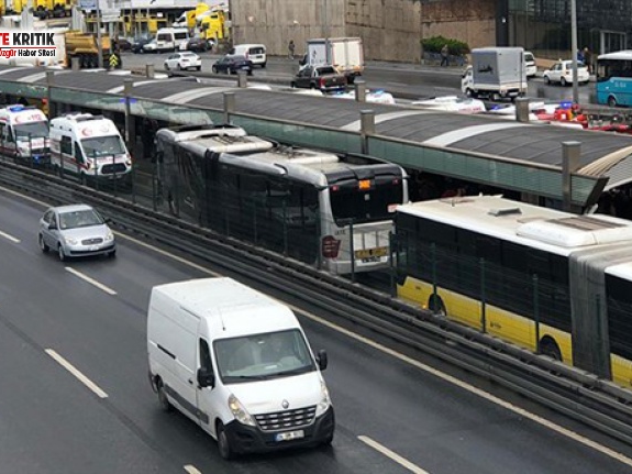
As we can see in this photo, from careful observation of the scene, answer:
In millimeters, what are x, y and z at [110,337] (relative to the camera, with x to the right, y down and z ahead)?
(-4129, 2009, 27633)

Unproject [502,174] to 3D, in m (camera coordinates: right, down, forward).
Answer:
(3.91, -1.31, 28.71)

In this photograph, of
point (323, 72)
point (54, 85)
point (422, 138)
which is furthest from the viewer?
point (323, 72)

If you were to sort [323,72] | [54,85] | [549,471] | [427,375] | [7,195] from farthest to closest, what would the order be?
[323,72] → [54,85] → [7,195] → [427,375] → [549,471]

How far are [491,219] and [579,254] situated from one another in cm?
349

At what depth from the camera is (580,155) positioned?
26893 millimetres

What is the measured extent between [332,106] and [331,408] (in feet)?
71.5

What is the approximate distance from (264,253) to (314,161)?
2.45 meters

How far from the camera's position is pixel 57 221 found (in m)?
36.5

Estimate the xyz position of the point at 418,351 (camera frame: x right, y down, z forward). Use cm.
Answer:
(188, 211, 2532)

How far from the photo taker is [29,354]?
87.7 ft

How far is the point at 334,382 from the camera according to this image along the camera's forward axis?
77.7 feet

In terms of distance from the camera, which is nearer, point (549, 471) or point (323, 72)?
point (549, 471)

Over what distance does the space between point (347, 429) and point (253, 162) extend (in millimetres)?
13098

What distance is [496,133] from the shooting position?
1238 inches

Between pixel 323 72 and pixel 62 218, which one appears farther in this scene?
pixel 323 72

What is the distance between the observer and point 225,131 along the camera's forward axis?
3855 cm

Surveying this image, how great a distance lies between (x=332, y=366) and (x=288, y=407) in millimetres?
5507

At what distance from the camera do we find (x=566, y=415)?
2107 centimetres

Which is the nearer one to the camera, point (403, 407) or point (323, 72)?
point (403, 407)

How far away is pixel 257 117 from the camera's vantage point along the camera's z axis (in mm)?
40854

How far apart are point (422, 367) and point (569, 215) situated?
12.5ft

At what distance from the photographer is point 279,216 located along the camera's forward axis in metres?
31.5
